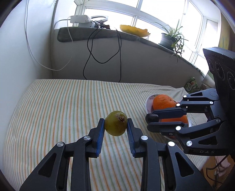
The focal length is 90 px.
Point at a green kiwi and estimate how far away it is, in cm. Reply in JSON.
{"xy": [116, 123], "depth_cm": 10.1}
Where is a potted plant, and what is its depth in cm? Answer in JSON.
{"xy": [170, 38], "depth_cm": 42.8}
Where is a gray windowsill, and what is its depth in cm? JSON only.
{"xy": [102, 35], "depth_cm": 36.0}
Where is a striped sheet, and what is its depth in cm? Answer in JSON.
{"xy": [58, 105], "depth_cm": 19.8}
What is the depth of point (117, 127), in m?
0.10
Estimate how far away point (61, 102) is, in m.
0.21
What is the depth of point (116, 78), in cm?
55.4
